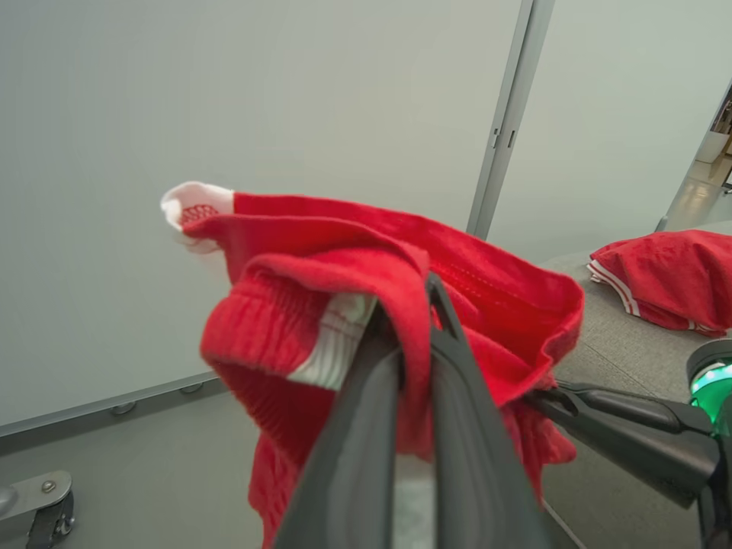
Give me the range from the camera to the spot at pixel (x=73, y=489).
547 mm
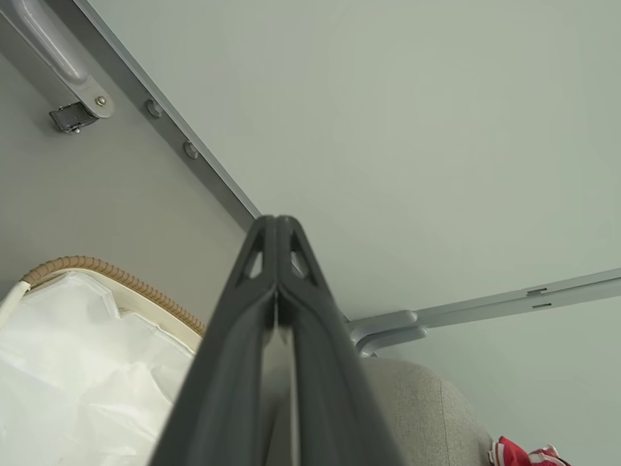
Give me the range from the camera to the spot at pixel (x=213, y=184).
795 mm
